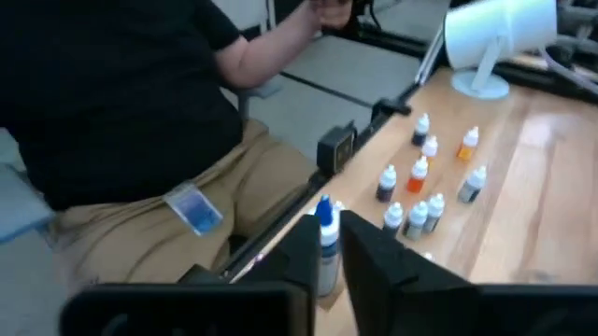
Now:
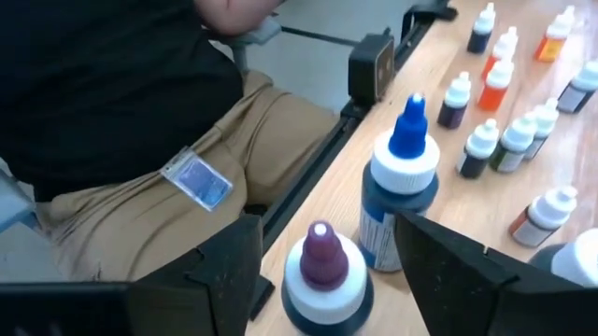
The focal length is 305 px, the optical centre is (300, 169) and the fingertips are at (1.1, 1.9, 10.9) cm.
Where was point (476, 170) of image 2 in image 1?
[389, 235]
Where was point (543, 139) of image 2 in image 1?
[436, 220]
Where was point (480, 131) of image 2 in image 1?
[392, 210]
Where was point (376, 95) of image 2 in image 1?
[334, 170]
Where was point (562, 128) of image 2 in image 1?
[458, 213]
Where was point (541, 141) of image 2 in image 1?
[435, 221]
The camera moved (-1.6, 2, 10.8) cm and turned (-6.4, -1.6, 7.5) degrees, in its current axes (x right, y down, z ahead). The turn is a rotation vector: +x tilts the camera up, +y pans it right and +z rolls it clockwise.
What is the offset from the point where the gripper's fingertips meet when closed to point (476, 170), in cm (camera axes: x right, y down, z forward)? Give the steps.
In image 1: (389, 235)
Lens distortion: small
Without the rotation = (389, 235) rotated by (6.4, 1.6, -7.5) degrees = (402, 188)
Shift in x = 402 - 476 = -74 px
Pixels from centre = 402 - 300 = 102 px
Depth = (focal length · move right - pixels from centre · move ahead) / shift = (305 · (-1.6) - 102 · 10.8) / (-74) = (-488 - 1101.6) / (-74) = -1589.6 / (-74) = 21.5 cm
Right of the camera = (x - centre x) · depth / focal length = (476 - 300) · 21.5 / 305 = 12.4 cm
Down from the camera = (y - centre y) · depth / focal length = (170 - 169) · 21.5 / 305 = 0.1 cm
Offset = (right, down, depth) - fingertips = (12.4, 0.1, 21.5) - (1.1, 1.9, 10.9) = (11.3, -1.8, 10.6) cm
Would the fingertips close on that exact spot? no
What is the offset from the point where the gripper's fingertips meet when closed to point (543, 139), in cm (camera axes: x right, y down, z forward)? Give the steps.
In image 1: (436, 220)
Lens distortion: small
Without the rotation = (436, 220) rotated by (6.4, 1.6, -7.5) degrees = (448, 167)
Shift in x = 448 - 543 = -95 px
Pixels from centre = 448 - 300 = 148 px
Depth = (focal length · move right - pixels from centre · move ahead) / shift = (305 · (-1.6) - 148 · 10.8) / (-95) = (-488 - 1598.4) / (-95) = -2086.4 / (-95) = 22.0 cm
Right of the camera ≈ 17.7 cm
Down from the camera ≈ -2.2 cm
Offset = (right, down, depth) - fingertips = (17.7, -2.2, 22.0) - (1.1, 1.9, 10.9) = (16.6, -4.1, 11.1) cm
Would the fingertips close on that exact spot? no
